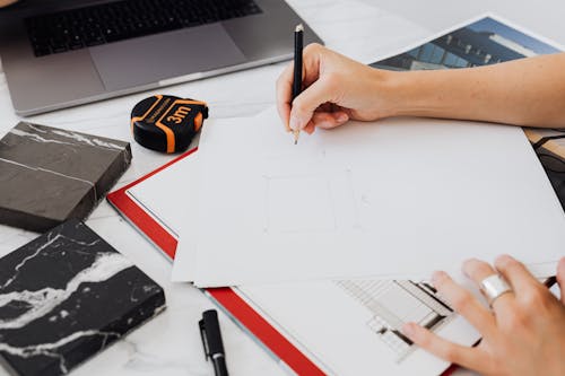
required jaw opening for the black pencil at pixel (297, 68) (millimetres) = 7
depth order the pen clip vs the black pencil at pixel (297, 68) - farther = black pencil
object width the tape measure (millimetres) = 60
